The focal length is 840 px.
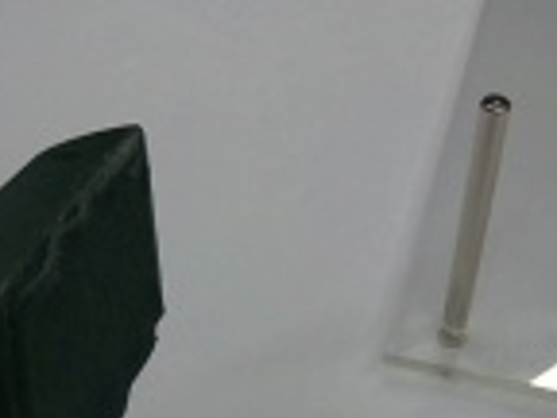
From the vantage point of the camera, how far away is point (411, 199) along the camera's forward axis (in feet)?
0.791

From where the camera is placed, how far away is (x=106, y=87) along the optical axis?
0.290 meters

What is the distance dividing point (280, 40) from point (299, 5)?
0.029 metres

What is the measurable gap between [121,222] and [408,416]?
0.107 meters

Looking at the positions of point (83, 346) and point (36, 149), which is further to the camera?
point (36, 149)

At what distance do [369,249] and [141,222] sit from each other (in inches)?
5.11

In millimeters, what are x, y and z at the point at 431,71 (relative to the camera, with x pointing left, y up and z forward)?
(-55, 49, 297)

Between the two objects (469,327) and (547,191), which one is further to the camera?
(547,191)

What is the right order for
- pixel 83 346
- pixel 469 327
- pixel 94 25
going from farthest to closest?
1. pixel 94 25
2. pixel 469 327
3. pixel 83 346

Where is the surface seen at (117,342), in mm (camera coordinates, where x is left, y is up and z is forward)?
(17, -15, 95)

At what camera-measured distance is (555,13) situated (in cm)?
33.4

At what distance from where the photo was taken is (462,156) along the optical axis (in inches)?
10.08

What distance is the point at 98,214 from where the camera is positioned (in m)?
0.091

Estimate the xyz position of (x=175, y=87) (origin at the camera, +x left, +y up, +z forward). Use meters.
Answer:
(0.033, 0.041, 0.290)

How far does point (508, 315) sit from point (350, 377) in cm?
4.4

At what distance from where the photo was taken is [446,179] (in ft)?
0.811

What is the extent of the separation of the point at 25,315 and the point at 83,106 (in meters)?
0.213

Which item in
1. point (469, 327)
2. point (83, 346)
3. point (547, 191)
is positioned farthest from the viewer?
point (547, 191)

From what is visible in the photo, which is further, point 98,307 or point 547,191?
point 547,191

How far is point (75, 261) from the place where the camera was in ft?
0.279

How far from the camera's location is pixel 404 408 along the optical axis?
0.604ft

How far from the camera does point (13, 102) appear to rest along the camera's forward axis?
28.3cm

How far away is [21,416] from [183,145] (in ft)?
0.624
